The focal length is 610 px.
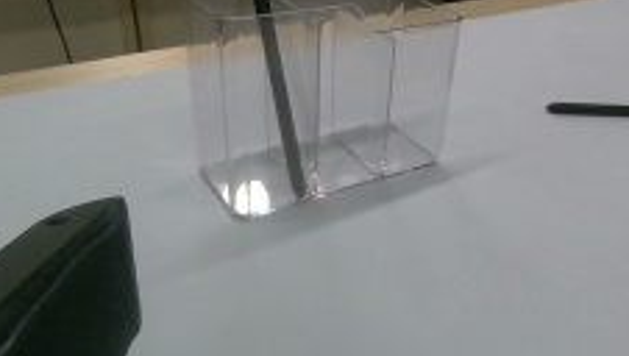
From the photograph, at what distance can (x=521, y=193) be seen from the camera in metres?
0.32

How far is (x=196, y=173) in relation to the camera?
334 millimetres

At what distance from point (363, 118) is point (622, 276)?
0.466 ft

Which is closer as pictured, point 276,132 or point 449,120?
point 276,132

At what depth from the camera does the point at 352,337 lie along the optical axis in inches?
9.28

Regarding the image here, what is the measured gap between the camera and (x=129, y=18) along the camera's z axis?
1512 millimetres

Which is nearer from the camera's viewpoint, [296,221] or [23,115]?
[296,221]

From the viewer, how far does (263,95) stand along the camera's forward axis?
10.56 inches

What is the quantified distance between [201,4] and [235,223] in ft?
0.34

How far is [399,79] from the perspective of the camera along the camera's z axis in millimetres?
298

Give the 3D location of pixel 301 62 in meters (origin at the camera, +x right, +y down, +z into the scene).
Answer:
(-0.005, -0.051, 0.267)

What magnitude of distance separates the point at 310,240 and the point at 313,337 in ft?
0.20

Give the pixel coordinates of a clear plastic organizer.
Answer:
(327, 84)

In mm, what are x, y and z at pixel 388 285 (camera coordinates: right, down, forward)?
(32, 47, 261)

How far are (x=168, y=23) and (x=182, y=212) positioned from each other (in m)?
1.38

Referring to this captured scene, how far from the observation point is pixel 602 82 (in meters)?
0.45

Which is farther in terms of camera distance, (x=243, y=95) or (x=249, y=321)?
(x=243, y=95)

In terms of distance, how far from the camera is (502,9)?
0.67m
